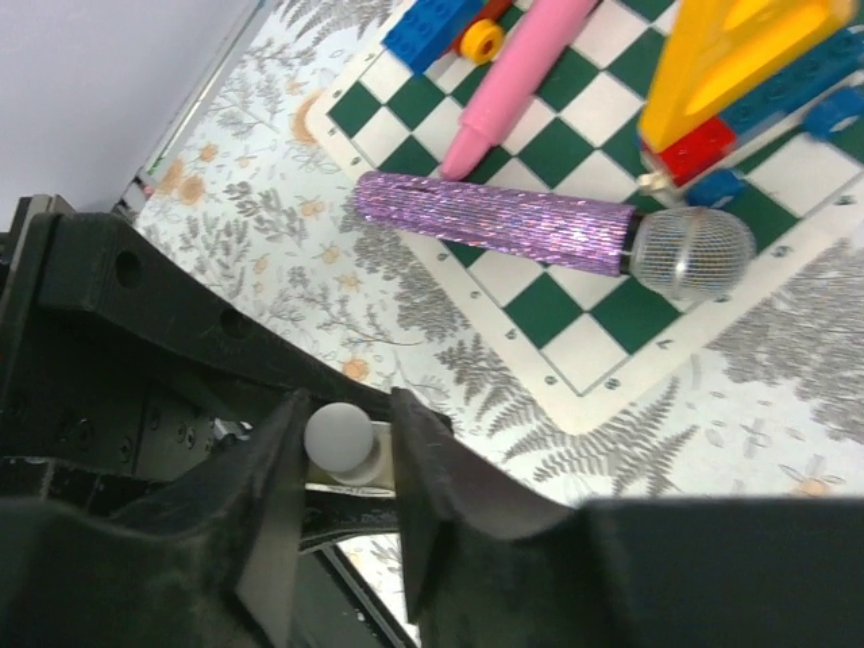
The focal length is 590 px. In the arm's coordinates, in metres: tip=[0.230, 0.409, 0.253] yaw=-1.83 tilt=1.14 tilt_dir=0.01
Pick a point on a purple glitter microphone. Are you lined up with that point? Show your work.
Purple glitter microphone: pixel (679, 249)
Going straight down, the gripper lands at: (346, 402)
Error right in the picture ≈ 0.079 m
Error up in the picture ≈ 0.085 m
Picture right, in the arm's axes = (cos(yaw), sin(yaw)) = (cos(-1.83), sin(-1.83)) = (-0.256, -0.967)
Picture up, in the arm's axes = (-sin(yaw), cos(yaw)) = (0.967, -0.256)
Move = error right × picture right + error up × picture up = 0.079 × (-0.256, -0.967) + 0.085 × (0.967, -0.256) = (0.062, -0.098) m
Goal = tip + move = (0.230, 0.409) + (0.062, -0.098) = (0.292, 0.311) m
Distance to move = √(0.062² + (-0.098)²) = 0.116 m
Lined up (within 0.02 m)? 0.116 ≥ 0.02, so no
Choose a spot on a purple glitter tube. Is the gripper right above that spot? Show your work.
Purple glitter tube: pixel (560, 230)
Going straight down, the gripper lands at: (346, 402)
Error right in the picture ≈ 0.021 m
Error up in the picture ≈ 0.109 m
Picture right, in the arm's axes = (cos(yaw), sin(yaw)) = (cos(-1.83), sin(-1.83)) = (-0.256, -0.967)
Picture up, in the arm's axes = (-sin(yaw), cos(yaw)) = (0.967, -0.256)
Move = error right × picture right + error up × picture up = 0.021 × (-0.256, -0.967) + 0.109 × (0.967, -0.256) = (0.100, -0.048) m
Goal = tip + move = (0.230, 0.409) + (0.100, -0.048) = (0.330, 0.361) m
Distance to move = √(0.100² + (-0.048)²) = 0.111 m
Lined up (within 0.02 m)? 0.111 ≥ 0.02, so no
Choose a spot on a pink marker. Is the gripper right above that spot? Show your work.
Pink marker: pixel (548, 27)
Going straight down, the gripper lands at: (346, 402)
Error right in the picture ≈ 0.022 m
Error up in the picture ≈ 0.247 m
Picture right, in the arm's axes = (cos(yaw), sin(yaw)) = (cos(-1.83), sin(-1.83)) = (-0.256, -0.967)
Picture up, in the arm's axes = (-sin(yaw), cos(yaw)) = (0.967, -0.256)
Move = error right × picture right + error up × picture up = 0.022 × (-0.256, -0.967) + 0.247 × (0.967, -0.256) = (0.233, -0.085) m
Goal = tip + move = (0.230, 0.409) + (0.233, -0.085) = (0.463, 0.324) m
Distance to move = √(0.233² + (-0.085)²) = 0.248 m
Lined up (within 0.02 m)? 0.248 ≥ 0.02, so no
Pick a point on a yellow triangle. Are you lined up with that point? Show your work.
Yellow triangle: pixel (739, 39)
Going straight down, the gripper lands at: (346, 402)
Error right in the picture ≈ 0.109 m
Error up in the picture ≈ 0.154 m
Picture right, in the arm's axes = (cos(yaw), sin(yaw)) = (cos(-1.83), sin(-1.83)) = (-0.256, -0.967)
Picture up, in the arm's axes = (-sin(yaw), cos(yaw)) = (0.967, -0.256)
Move = error right × picture right + error up × picture up = 0.109 × (-0.256, -0.967) + 0.154 × (0.967, -0.256) = (0.121, -0.145) m
Goal = tip + move = (0.230, 0.409) + (0.121, -0.145) = (0.351, 0.264) m
Distance to move = √(0.121² + (-0.145)²) = 0.189 m
Lined up (within 0.02 m)? 0.189 ≥ 0.02, so no
